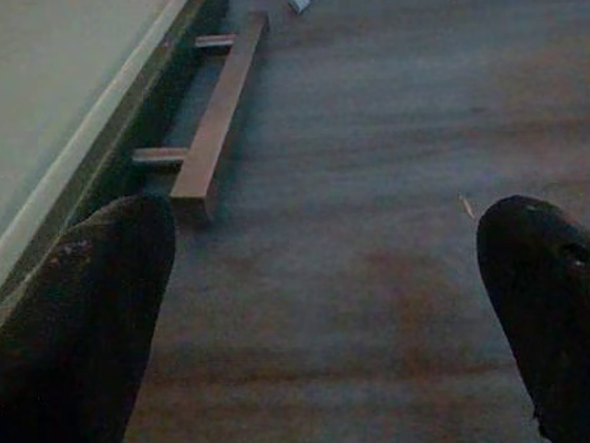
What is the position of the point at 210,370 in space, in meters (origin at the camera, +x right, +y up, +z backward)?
(-0.019, -0.033, -0.122)

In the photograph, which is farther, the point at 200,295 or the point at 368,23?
the point at 368,23

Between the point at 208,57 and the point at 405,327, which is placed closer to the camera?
the point at 405,327

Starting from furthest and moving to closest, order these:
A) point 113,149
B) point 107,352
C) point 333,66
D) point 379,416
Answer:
1. point 333,66
2. point 113,149
3. point 379,416
4. point 107,352

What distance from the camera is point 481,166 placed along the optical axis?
174 mm

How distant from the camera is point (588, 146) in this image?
179 millimetres

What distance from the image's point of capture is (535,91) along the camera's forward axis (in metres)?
0.210

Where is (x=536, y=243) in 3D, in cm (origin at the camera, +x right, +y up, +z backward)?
(3.6, -0.3, -8.1)

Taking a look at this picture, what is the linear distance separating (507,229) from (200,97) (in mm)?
168

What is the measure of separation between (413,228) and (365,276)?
24 mm

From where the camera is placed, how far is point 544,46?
24.3 cm

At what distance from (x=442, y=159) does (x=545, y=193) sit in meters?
0.034

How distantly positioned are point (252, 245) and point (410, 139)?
74 mm

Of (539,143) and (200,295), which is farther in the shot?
(539,143)

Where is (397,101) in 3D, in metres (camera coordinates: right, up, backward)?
(0.041, 0.048, -0.211)

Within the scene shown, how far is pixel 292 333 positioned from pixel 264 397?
0.017 m

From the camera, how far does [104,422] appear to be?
68mm

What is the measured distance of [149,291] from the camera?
87 mm

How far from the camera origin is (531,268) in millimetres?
80

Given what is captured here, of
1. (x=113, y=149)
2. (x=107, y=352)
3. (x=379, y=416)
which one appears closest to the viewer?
(x=107, y=352)

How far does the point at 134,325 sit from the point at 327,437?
0.167 feet

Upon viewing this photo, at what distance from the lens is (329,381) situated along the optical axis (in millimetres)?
118

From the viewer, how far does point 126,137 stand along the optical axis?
0.178 metres
